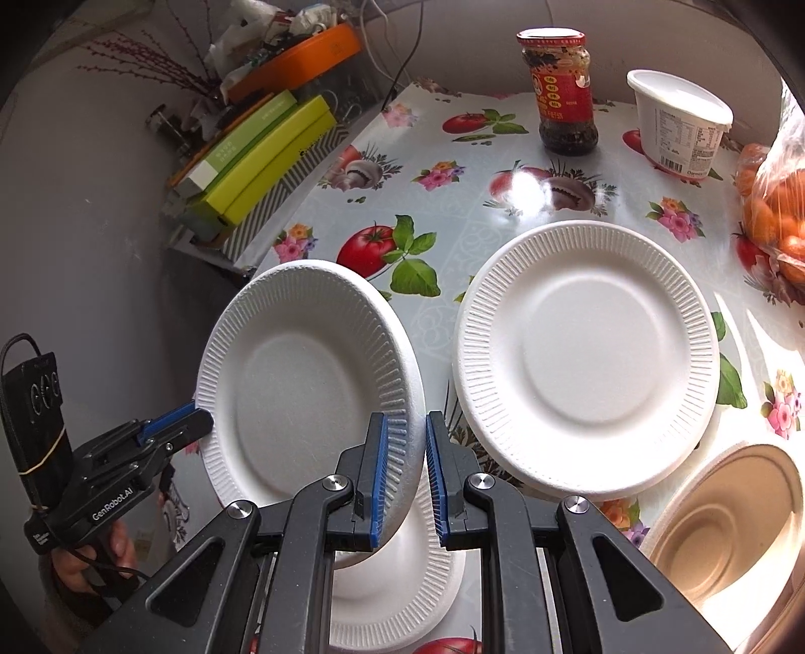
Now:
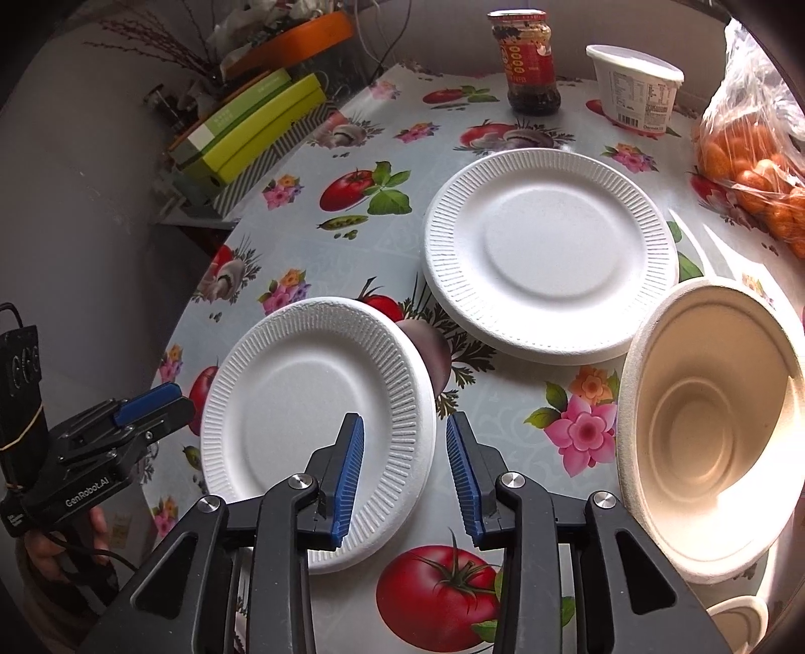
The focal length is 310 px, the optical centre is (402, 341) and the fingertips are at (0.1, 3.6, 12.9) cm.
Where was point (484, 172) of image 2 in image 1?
[524, 255]
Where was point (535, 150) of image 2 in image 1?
[580, 224]
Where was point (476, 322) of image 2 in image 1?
[510, 457]
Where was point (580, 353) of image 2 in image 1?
[608, 492]
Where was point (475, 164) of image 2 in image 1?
[515, 243]
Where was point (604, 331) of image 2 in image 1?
[635, 465]
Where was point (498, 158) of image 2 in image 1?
[540, 235]
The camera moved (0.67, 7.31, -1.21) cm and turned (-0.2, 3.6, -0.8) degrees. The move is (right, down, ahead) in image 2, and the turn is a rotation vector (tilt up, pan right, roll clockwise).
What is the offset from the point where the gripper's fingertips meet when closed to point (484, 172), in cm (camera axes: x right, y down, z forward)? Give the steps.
In image 1: (524, 255)
Lens distortion: too large to triangulate
Depth ~ 20.7 cm
Right of the camera ~ 6.3 cm
Down from the camera ~ -13.0 cm
From the fingertips = (right, down, depth) - fingertips = (6.3, -13.0, 20.7) - (0.1, 3.6, 12.9) = (6.2, -16.6, 7.8) cm
Would the fingertips close on that exact spot? no
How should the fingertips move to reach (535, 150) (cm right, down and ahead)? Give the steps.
In image 1: (580, 224)
Lens distortion: too large to triangulate
Depth ~ 19.6 cm
Right of the camera ~ 10.7 cm
Down from the camera ~ -15.3 cm
From the fingertips = (right, down, depth) - fingertips = (10.7, -15.3, 19.6) - (0.1, 3.6, 12.9) = (10.6, -18.9, 6.7) cm
Would the fingertips close on that exact spot? no
